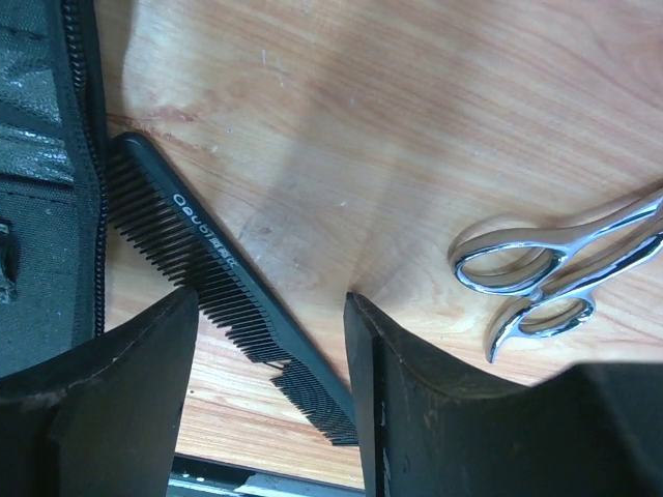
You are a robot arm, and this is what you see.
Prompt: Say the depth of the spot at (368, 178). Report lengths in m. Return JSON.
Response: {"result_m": 0.116}

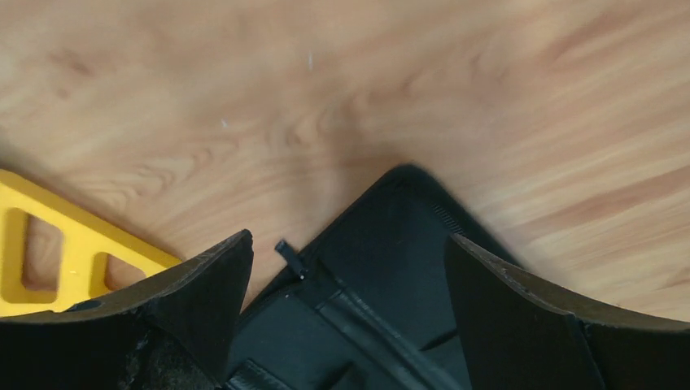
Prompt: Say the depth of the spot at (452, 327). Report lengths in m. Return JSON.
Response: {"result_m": 0.229}

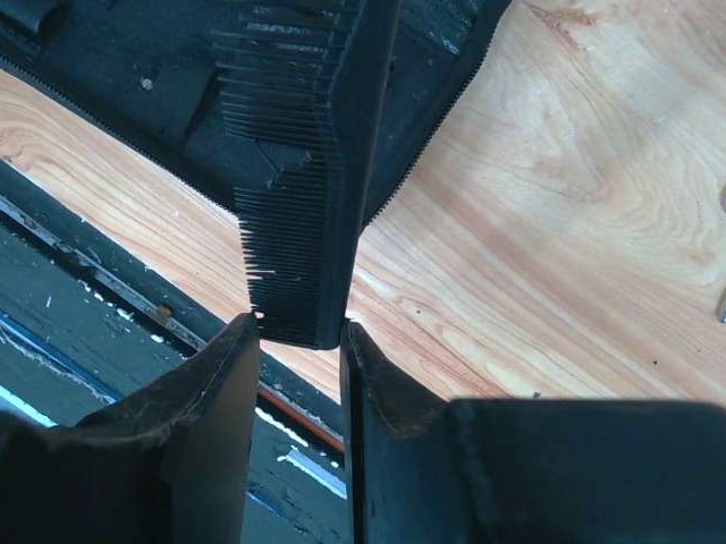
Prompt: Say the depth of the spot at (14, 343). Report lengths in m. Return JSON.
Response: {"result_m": 0.290}

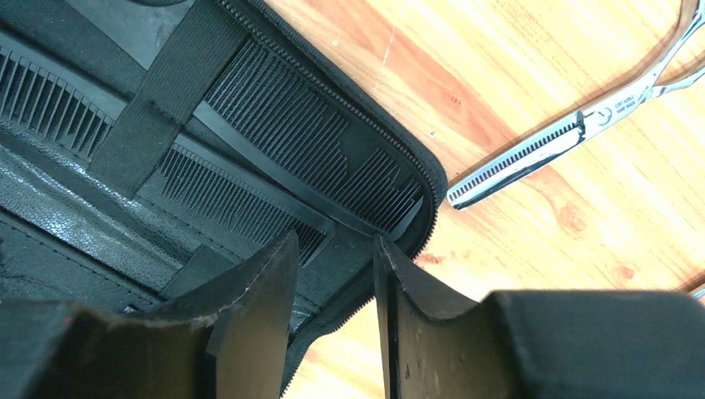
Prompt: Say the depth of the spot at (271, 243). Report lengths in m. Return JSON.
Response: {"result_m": 0.133}

